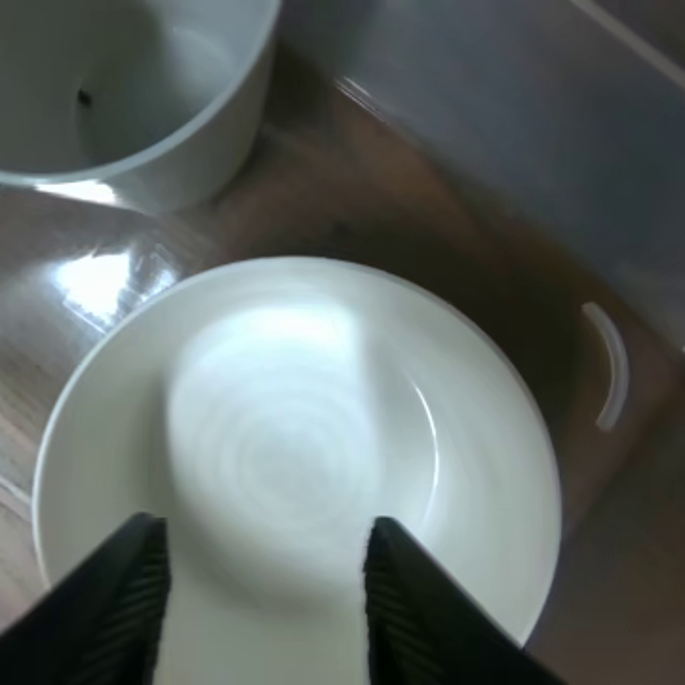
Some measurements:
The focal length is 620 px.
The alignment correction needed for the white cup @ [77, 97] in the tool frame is 0.055 meters left and 0.061 meters up.
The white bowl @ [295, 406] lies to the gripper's right.
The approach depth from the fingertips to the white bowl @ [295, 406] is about 0.091 meters.
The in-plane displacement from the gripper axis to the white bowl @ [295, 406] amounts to 0.011 meters right and 0.025 meters down.
